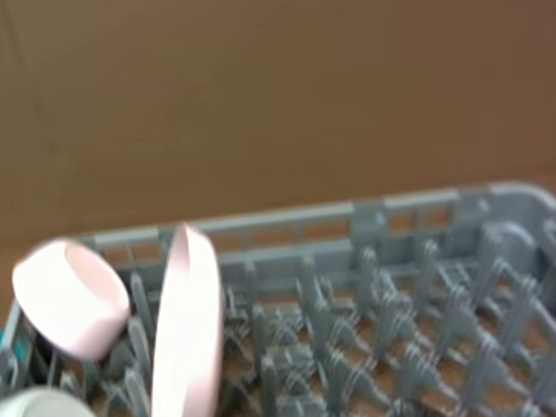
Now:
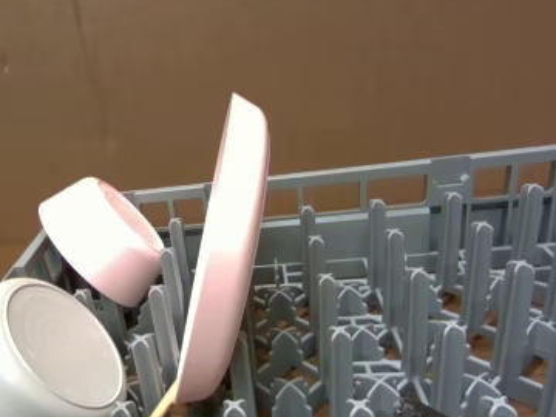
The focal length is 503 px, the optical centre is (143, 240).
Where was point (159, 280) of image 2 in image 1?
[125, 326]
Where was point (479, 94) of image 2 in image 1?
[399, 112]
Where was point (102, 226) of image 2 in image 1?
[74, 304]
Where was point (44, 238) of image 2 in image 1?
[19, 311]
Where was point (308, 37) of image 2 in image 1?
[246, 65]
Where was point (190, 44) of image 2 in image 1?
[133, 71]
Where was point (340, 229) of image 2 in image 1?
[278, 261]
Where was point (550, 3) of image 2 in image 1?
[463, 36]
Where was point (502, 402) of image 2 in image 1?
out of view
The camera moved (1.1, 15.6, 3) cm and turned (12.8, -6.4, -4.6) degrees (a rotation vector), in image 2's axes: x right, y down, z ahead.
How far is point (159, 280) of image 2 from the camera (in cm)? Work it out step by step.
In image 1: (125, 326)
Lens distortion: small
Corrected for the turn = (125, 326) rotated by (-12.8, 6.4, 4.6) degrees = (170, 449)
Shift in y = 449 - 280 = 169 px
Pixels from centre = 449 - 240 = 209 px
Depth = (focal length * move down - pixels from centre * move ahead) / shift = (503 * 15.6 - 209 * 3) / 169 = (7846.8 - 627) / 169 = 7219.8 / 169 = 42.7 cm
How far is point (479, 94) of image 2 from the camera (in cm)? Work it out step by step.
In image 1: (399, 112)
Lens distortion: small
Corrected for the turn = (399, 112) rotated by (-12.8, 6.4, 4.6) degrees = (471, 246)
Shift in y = 246 - 94 = 152 px
Pixels from centre = 246 - 240 = 6 px
Depth = (focal length * move down - pixels from centre * move ahead) / shift = (503 * 15.6 - 6 * 3) / 152 = (7846.8 - 18) / 152 = 7828.8 / 152 = 51.5 cm
